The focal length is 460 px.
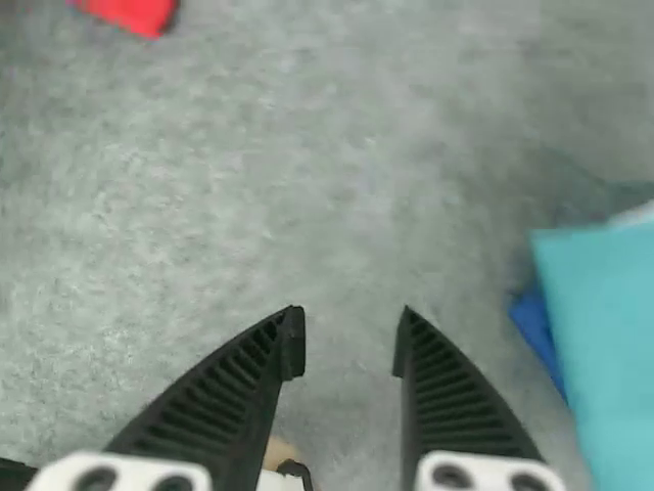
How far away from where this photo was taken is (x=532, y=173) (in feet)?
0.764

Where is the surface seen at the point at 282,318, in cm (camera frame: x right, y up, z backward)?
(-1.5, -2.0, -12.9)

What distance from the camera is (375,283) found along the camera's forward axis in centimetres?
24.2

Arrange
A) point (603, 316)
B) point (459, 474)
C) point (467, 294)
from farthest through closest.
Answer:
point (467, 294), point (603, 316), point (459, 474)

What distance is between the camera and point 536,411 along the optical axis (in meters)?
0.264

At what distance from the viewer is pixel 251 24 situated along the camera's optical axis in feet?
0.697

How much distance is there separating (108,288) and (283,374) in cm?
15.5

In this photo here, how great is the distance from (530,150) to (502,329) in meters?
0.096

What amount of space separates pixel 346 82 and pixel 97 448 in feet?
0.781

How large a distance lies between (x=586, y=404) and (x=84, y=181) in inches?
10.19

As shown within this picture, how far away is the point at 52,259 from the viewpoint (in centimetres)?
23.2

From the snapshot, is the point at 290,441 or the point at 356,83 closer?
the point at 356,83

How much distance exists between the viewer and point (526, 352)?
0.837 ft

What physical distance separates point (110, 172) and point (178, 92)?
0.051m

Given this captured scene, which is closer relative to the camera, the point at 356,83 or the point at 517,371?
the point at 356,83

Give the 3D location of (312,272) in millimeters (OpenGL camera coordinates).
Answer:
(-13, -14, -240)

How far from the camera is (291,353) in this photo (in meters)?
0.120

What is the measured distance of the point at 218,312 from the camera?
243mm

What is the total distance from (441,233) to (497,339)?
0.223ft

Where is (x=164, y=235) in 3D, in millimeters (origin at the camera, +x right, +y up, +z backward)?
(-87, 5, -232)

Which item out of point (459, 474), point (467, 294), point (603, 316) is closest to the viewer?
point (459, 474)

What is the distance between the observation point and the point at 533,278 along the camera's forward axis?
9.66 inches

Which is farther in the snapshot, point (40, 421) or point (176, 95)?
point (40, 421)
